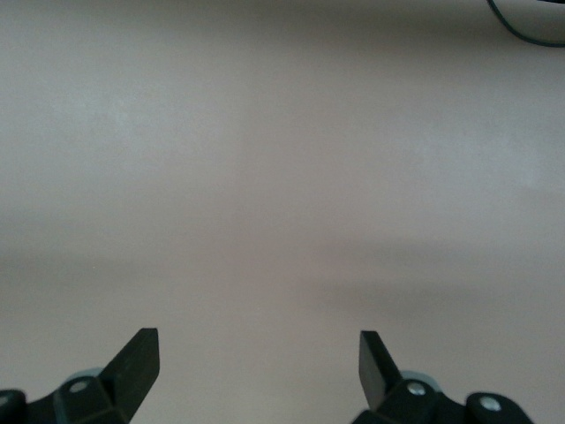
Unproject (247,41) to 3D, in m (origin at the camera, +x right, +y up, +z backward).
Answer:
(-0.057, 0.264, -0.521)

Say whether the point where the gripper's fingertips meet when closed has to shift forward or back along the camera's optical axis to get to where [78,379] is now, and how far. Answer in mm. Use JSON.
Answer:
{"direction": "back", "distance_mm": 55}

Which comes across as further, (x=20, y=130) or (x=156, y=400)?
(x=156, y=400)

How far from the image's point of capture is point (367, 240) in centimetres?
56.6

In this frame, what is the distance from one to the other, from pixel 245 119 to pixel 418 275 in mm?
383

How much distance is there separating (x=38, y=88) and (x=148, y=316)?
1.310 ft

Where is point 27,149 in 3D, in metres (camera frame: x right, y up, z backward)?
(-0.405, 0.100, -0.533)

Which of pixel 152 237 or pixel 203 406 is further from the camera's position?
pixel 203 406

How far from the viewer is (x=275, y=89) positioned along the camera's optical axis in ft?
1.745

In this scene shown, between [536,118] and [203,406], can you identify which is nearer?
[536,118]

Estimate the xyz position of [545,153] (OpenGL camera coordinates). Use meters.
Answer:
(0.428, 0.099, -0.555)

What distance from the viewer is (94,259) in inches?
21.96

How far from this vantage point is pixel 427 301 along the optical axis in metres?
0.582

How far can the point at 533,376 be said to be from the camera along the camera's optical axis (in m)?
0.605

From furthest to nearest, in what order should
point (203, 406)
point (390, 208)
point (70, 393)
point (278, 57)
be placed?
1. point (203, 406)
2. point (390, 208)
3. point (278, 57)
4. point (70, 393)

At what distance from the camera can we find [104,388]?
11.1 cm

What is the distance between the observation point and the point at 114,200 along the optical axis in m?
0.546

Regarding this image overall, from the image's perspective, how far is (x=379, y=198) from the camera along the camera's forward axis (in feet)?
1.831

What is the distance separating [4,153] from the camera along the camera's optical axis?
53.2 cm

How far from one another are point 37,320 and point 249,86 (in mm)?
523

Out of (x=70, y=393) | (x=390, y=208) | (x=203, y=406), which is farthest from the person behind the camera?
(x=203, y=406)

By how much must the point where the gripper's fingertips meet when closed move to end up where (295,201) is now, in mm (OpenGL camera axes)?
(28, 78, -391)

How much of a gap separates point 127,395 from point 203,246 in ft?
1.466

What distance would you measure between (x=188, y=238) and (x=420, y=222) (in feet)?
1.258

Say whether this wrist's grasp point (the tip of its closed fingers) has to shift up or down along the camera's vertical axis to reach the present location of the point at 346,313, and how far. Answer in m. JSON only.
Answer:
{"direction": "down", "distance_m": 0.110}

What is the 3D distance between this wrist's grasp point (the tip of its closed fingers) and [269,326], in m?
0.438

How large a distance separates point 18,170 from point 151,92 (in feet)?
0.806
